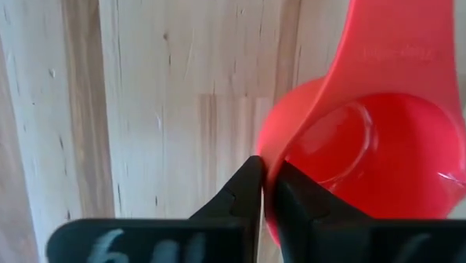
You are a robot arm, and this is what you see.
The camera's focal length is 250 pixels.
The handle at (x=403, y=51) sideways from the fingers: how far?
39 millimetres to the right
